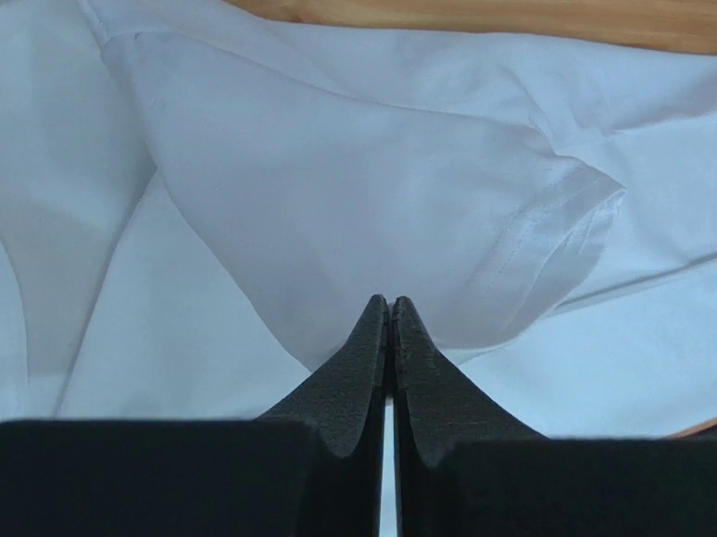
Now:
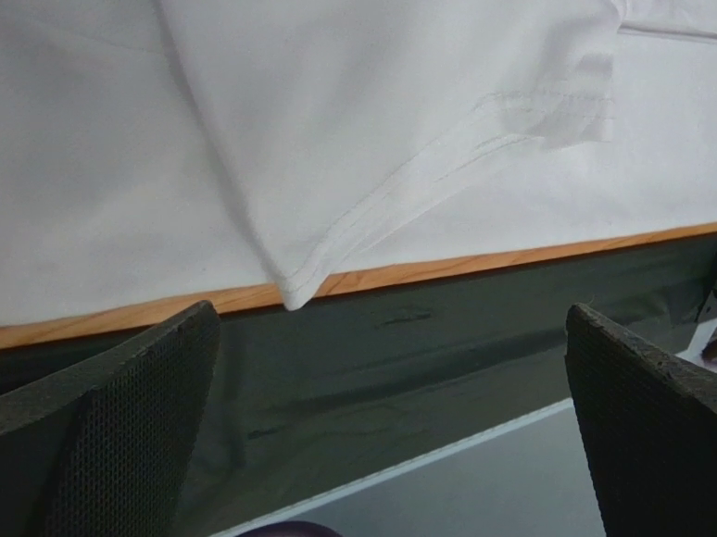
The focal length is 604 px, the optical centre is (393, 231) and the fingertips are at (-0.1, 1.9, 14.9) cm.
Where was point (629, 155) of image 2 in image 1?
[579, 388]
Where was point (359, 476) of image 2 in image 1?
out of view
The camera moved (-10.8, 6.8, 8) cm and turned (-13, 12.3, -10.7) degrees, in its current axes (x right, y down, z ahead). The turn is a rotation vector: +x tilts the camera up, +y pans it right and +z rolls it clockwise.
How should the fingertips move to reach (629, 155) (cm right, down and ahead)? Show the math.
In image 1: (579, 388)
Lens distortion: small
Corrected for the turn = (579, 388) rotated by (13, -12.3, 10.7) degrees = (423, 262)
Disparity in x = 423 - 629 = -206 px
Pixels from centre = 423 - 393 = 30 px
Depth = (focal length * move right - pixels from centre * move ahead) / disparity = (604 * (-10.8) - 30 * 8) / (-206) = (-6523.2 - 240) / (-206) = -6763.2 / (-206) = 32.8 cm
Right of the camera = (x - centre x) * depth / focal length = (629 - 393) * 32.8 / 604 = 12.8 cm
Down from the camera = (y - centre y) * depth / focal length = (155 - 231) * 32.8 / 604 = -4.1 cm
Offset = (right, down, depth) - fingertips = (12.8, -4.1, 32.8) - (-0.1, 1.9, 14.9) = (12.9, -6.0, 17.9) cm
Between the fingers? no
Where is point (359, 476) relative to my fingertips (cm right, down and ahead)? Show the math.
In image 1: out of view, so can't triangulate
Estimated depth ≈ 32.4 cm
Right of the camera = (x - centre x) * depth / focal length = (359 - 393) * 32.4 / 604 = -1.8 cm
Down from the camera = (y - centre y) * depth / focal length = (476 - 231) * 32.4 / 604 = 13.1 cm
Offset = (right, down, depth) - fingertips = (-1.8, 13.1, 32.4) - (-0.1, 1.9, 14.9) = (-1.7, 11.2, 17.5) cm
Between the fingers? no
